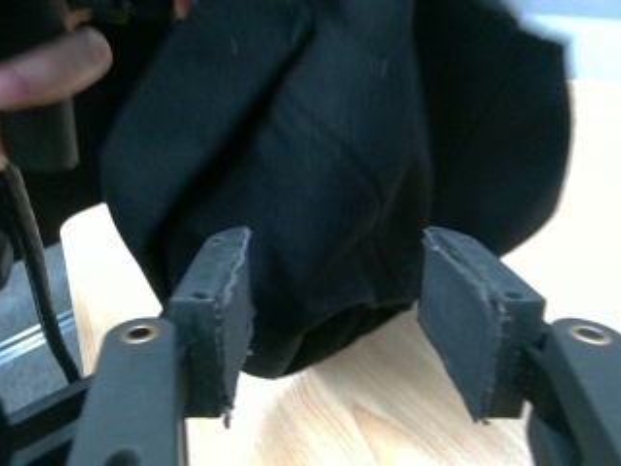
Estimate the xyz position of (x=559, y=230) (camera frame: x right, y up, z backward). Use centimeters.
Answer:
(18.1, 0.2, -31.0)

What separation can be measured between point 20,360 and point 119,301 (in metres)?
1.167

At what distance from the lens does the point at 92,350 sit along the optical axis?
0.283 meters

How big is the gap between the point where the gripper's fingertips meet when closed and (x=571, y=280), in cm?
22.6

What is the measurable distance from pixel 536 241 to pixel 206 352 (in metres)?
0.294

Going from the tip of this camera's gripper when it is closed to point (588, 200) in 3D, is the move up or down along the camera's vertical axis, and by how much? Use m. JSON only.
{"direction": "up", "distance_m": 0.031}

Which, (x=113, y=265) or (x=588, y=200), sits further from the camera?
(x=113, y=265)

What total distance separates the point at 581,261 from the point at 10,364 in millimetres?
1440

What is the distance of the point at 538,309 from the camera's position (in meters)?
0.069

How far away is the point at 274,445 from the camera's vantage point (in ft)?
0.707

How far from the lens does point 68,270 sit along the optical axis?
365 mm

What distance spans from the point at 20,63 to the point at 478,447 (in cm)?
24.4

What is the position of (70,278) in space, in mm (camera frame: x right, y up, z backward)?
(-205, -39, -355)

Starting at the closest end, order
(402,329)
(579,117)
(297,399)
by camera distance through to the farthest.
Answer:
(297,399) < (402,329) < (579,117)

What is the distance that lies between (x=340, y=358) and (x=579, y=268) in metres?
0.167

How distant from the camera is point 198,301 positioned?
69 millimetres

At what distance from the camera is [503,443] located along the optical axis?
0.653 ft

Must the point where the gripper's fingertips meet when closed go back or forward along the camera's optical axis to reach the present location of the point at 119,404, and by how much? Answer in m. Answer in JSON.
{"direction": "back", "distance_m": 0.061}

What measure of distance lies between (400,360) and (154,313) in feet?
0.583

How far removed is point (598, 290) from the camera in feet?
0.857

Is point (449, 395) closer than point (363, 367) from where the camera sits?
Yes

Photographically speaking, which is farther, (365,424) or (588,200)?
(588,200)

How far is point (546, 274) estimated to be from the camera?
278mm

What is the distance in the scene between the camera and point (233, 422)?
0.753 ft

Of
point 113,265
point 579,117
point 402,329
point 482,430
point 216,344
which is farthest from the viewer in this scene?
point 579,117

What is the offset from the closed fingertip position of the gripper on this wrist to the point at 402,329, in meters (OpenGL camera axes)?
(0.051, -0.053, -0.149)

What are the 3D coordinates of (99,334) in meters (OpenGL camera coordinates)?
(-0.150, -0.072, -0.295)
